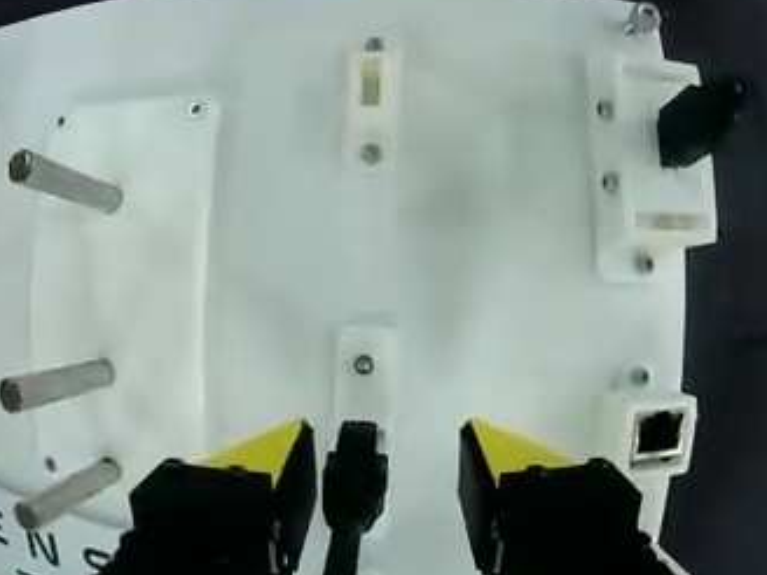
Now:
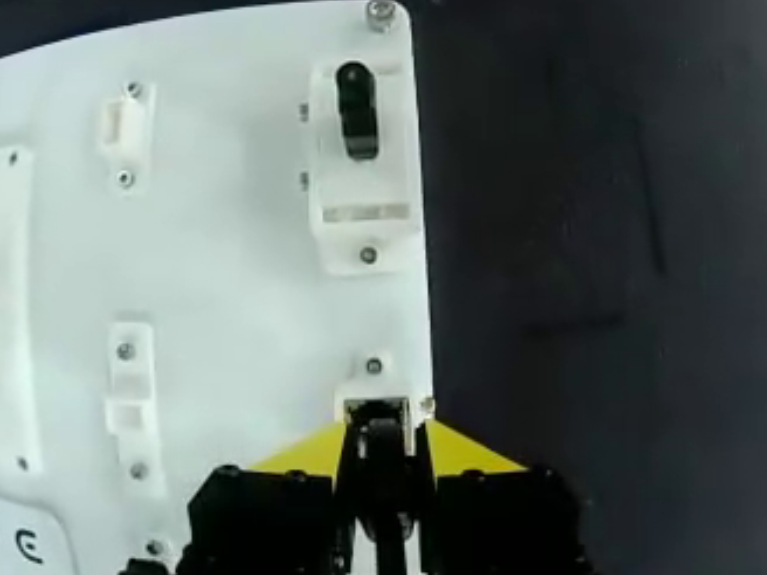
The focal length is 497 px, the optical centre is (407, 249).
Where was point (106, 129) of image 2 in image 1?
[357, 88]
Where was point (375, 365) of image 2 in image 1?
[640, 376]
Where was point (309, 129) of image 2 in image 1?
[615, 128]
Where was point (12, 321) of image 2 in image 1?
[186, 317]
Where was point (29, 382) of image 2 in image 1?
[202, 393]
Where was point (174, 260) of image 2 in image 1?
[429, 255]
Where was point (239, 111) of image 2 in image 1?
[504, 94]
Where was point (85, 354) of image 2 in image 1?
[295, 361]
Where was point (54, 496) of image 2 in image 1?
hidden
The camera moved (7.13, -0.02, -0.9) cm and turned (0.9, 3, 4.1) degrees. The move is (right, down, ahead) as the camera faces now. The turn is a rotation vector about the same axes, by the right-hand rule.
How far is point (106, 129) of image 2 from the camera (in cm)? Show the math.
Same point in image 1: (357, 88)
Lens distortion: too large to triangulate
Depth by eye ≈ 13.0 cm
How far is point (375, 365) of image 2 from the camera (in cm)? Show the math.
Same point in image 1: (640, 376)
Lens distortion: too large to triangulate
Depth by eye ≈ 14.2 cm
